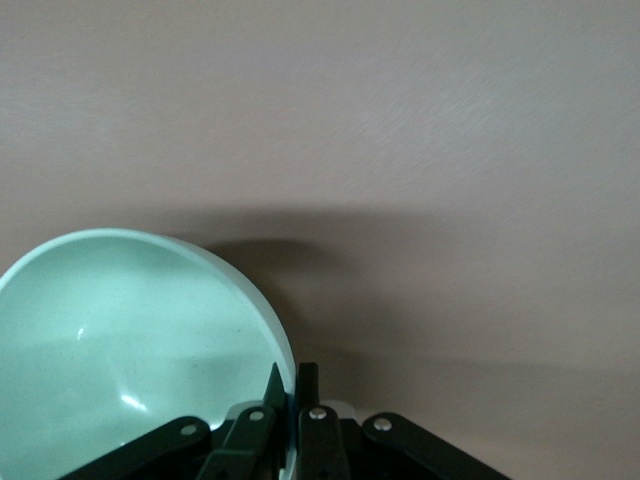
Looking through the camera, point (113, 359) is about 7.3 in away.
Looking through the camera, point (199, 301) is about 7.1 in away.
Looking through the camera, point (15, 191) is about 7.8 in away.
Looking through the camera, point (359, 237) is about 7.1 in away.
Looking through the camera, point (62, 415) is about 6.8 in away.
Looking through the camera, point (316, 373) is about 5.9 in away.
